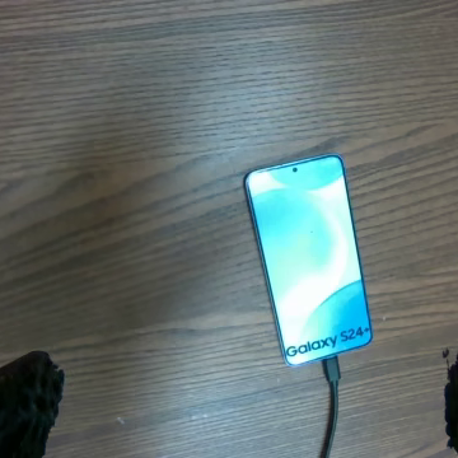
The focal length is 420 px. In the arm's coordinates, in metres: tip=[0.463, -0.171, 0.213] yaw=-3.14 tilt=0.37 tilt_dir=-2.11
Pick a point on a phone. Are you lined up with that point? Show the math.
Phone: at (298, 190)
Going straight down, the gripper lands at: (198, 234)
Gap right in the picture ≈ 0.073 m
Gap up in the picture ≈ 0.033 m
Picture right, in the arm's axes = (cos(yaw), sin(yaw)) = (cos(-3.14), sin(-3.14)) = (-1.000, -0.002)
Picture up, in the arm's axes = (-sin(yaw), cos(yaw)) = (0.002, -1.000)
Move = gap right · picture right + gap up · picture up = 0.073 · (-1.000, -0.002) + 0.033 · (0.002, -1.000) = (-0.073, -0.033) m
Target = tip + move = (0.463, -0.171) + (-0.073, -0.033) = (0.390, -0.204) m
Distance to move = √((-0.073)² + (-0.033)²) = 0.080 m
Lined up (within 0.02 m)? 0.080 ≥ 0.02, so no
